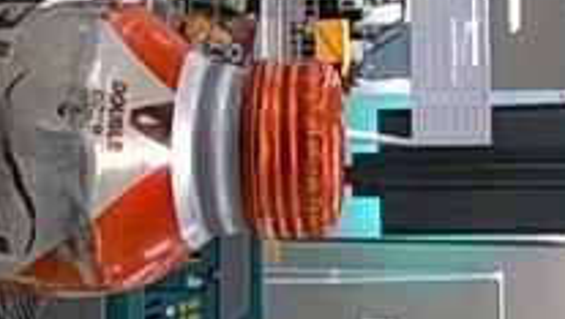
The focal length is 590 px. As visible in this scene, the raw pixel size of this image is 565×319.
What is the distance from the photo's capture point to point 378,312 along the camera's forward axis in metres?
2.237

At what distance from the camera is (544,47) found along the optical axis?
4701 mm

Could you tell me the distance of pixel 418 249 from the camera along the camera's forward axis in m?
2.219

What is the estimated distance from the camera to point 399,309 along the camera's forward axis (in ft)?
7.302

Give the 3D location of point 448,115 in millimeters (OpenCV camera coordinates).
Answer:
(415, -110, 1494)

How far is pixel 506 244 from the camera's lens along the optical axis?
2.189 metres

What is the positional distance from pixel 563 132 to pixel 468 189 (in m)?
0.280

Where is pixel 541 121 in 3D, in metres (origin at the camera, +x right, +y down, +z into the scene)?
(0.662, -0.098, 1.529)

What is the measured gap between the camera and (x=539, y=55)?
476.4 centimetres

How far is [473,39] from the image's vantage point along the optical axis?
1.491 meters

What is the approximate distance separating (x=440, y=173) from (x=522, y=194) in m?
0.215

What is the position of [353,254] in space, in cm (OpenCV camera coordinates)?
(26.7, 36.3, 226.5)

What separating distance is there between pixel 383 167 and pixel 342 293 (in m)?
0.922

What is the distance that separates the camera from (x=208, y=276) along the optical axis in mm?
540

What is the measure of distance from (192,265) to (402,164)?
1007mm

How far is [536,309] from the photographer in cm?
214.4
